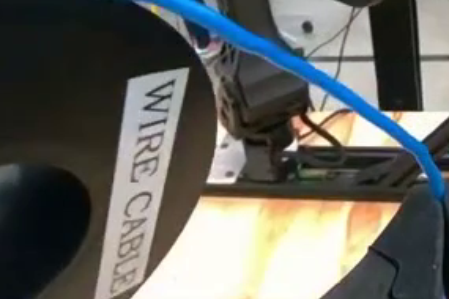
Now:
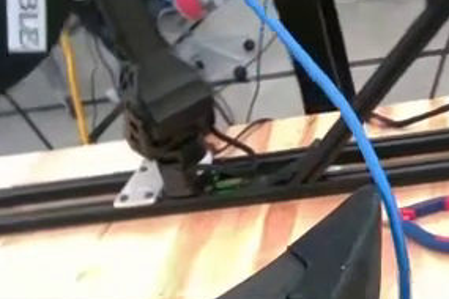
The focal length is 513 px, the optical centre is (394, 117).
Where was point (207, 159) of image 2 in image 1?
[293, 146]
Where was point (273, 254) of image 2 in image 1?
[359, 254]
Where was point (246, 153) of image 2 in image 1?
[330, 143]
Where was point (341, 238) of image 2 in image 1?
on the gripper
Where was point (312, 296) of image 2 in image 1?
on the gripper
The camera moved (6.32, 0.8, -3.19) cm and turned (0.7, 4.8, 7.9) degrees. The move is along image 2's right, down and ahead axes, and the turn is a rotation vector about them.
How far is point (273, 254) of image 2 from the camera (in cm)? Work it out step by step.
Match in image 1: (359, 254)
Lens distortion: small
With the camera's turn undone = (359, 254) rotated by (-0.7, -4.8, -7.9) degrees = (335, 268)
Parallax in x = 335 - 273 = 62 px
Pixels from centre = 335 - 394 = -59 px
Depth = (focal length · move right - pixels from centre · move ahead) / parallax = (513 · 6.32 - (-59) · (-3.19)) / 62 = (3242.16 - 188.21) / 62 = 3053.95 / 62 = 49.3 cm
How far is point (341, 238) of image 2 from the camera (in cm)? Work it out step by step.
Match in image 1: it moves with the camera, so can't triangulate
Depth by eye ≈ 7.6 cm
